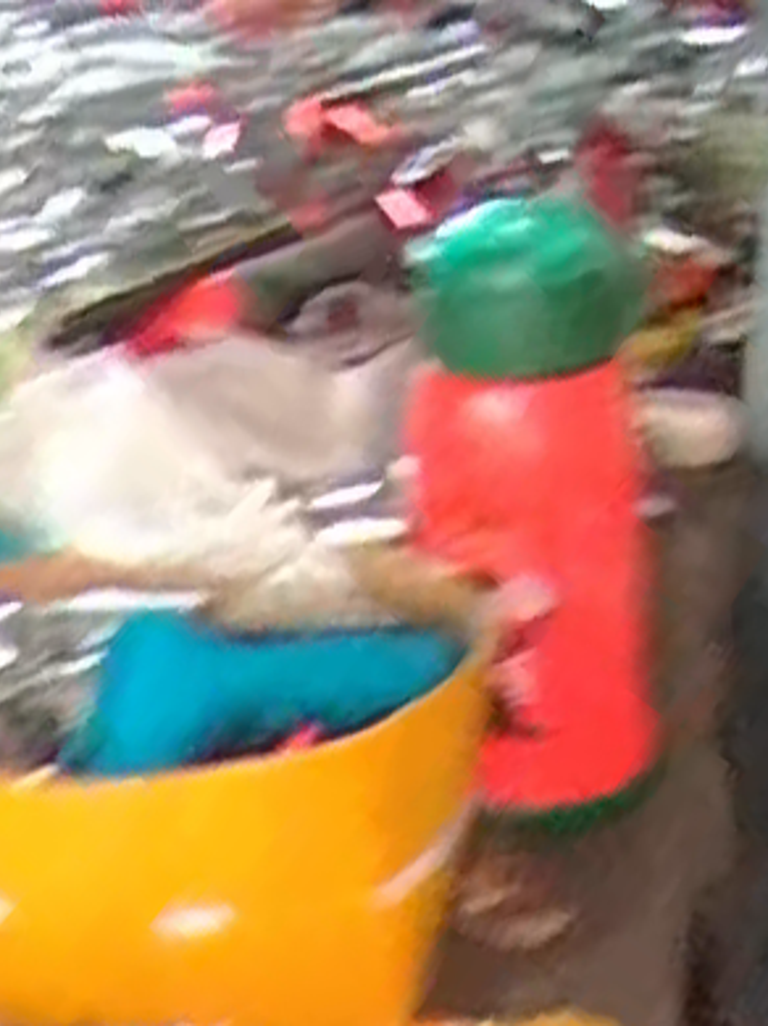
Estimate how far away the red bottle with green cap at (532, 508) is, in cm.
61.1
